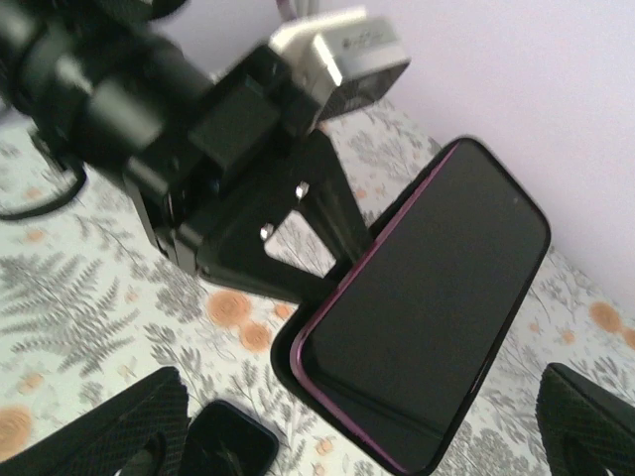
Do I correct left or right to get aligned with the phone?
right
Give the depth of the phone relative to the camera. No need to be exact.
172 mm
